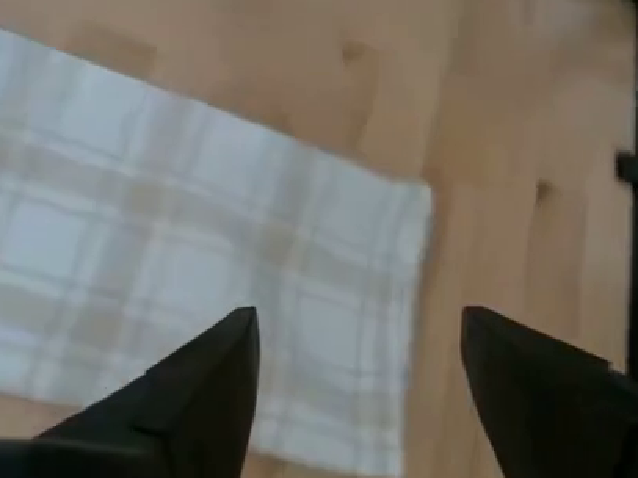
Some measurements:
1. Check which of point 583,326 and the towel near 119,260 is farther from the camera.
Point 583,326.
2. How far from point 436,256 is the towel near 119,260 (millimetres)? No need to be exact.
About 194 mm.
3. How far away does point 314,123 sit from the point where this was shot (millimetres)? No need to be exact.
About 333 mm.
